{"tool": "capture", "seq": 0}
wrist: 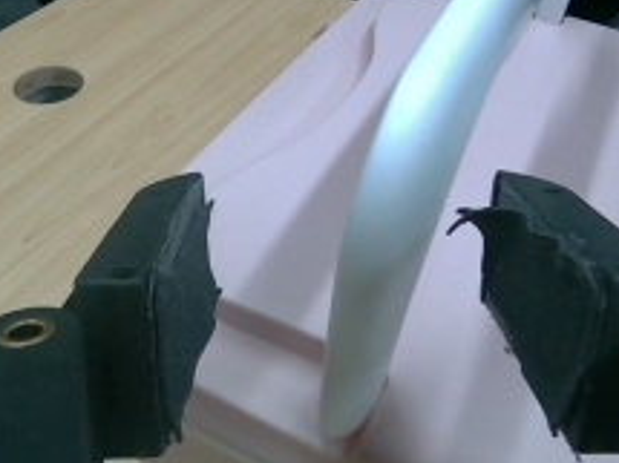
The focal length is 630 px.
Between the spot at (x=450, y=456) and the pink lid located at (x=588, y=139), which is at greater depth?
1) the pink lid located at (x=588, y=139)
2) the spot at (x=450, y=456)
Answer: 1
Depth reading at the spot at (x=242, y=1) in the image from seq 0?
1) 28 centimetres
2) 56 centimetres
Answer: 2
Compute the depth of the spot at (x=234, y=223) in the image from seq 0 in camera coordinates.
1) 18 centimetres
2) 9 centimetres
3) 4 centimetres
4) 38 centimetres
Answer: 1
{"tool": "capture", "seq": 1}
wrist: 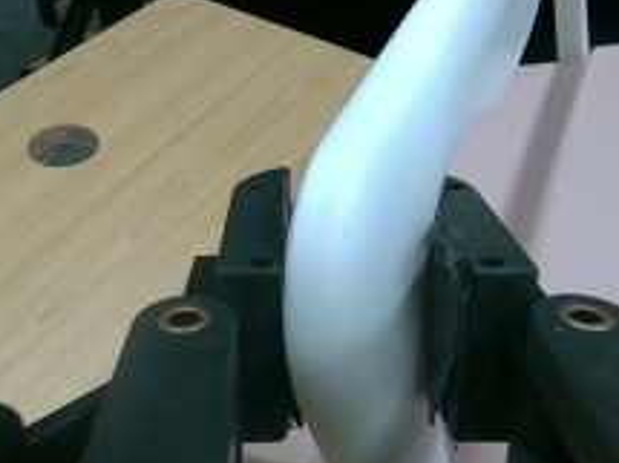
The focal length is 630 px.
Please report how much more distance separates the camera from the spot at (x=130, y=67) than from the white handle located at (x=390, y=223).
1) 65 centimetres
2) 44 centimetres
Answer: 2
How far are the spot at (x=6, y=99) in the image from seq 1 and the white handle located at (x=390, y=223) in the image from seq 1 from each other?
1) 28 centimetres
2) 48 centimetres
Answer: 2
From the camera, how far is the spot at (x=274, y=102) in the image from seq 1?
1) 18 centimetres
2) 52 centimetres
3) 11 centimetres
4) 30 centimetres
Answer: 2
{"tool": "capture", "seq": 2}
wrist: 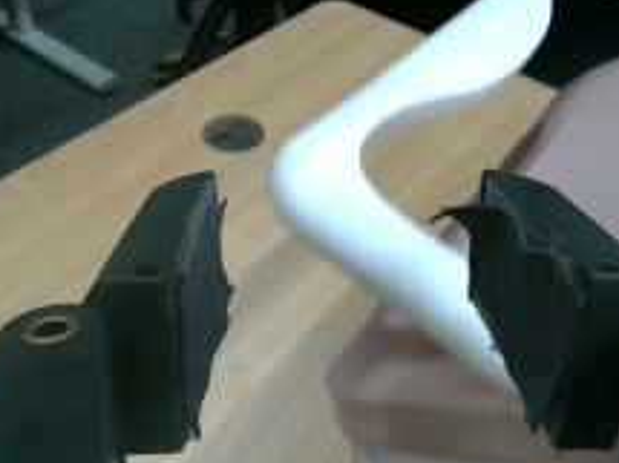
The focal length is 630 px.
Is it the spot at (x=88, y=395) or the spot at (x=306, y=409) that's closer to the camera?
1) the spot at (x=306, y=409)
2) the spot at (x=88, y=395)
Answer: 2
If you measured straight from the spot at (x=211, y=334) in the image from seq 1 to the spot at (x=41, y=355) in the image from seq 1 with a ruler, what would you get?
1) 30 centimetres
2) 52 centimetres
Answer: 1
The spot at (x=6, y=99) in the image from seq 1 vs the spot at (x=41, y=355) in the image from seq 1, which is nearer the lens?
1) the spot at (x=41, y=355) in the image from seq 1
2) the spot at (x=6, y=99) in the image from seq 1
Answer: 1
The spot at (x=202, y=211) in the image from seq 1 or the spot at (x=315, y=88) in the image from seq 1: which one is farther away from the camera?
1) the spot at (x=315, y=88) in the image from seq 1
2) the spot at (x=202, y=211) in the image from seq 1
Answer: 1
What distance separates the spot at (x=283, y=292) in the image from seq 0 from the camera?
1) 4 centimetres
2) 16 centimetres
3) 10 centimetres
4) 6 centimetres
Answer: 2
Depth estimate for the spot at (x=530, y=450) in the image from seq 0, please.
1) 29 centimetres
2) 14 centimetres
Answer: 2
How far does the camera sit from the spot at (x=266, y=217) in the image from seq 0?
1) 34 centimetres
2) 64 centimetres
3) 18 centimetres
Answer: 3
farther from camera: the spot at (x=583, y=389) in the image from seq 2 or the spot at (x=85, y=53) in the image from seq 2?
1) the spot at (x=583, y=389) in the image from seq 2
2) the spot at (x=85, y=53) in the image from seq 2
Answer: 2
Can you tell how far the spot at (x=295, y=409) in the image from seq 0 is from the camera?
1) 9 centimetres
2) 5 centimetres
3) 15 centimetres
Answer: 3
